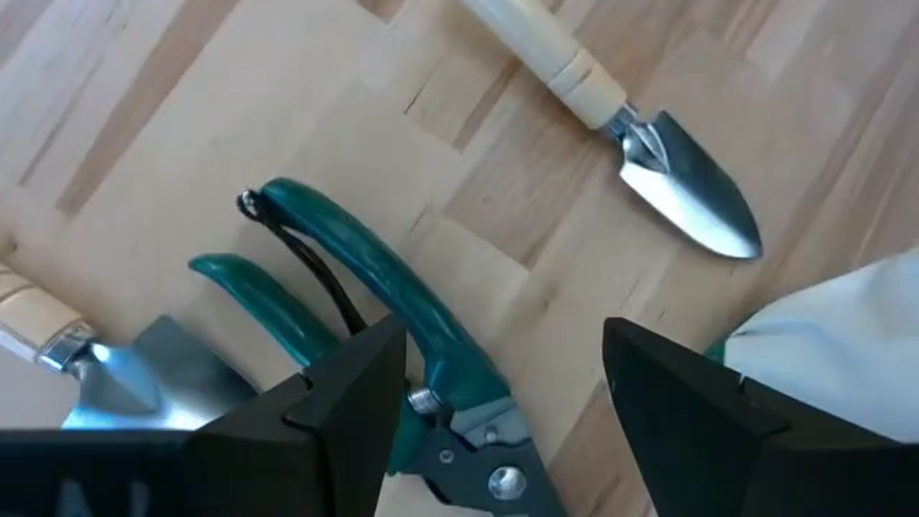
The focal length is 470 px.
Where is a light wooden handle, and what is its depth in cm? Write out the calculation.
Location: (527, 28)
Endpoints: (528, 67), (564, 30)
Size in pixels = √((564 - 528)² + (67 - 30)²) = 52 px
Physical size ≈ 1.7 cm
Depth = focal length · physical size / size in pixels = 470 · 1.7 / 52 = 15.4 cm
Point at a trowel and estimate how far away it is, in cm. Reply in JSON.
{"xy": [671, 171], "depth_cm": 16.7}
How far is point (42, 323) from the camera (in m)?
0.130
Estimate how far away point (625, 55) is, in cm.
16.9
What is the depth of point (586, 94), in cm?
15.7
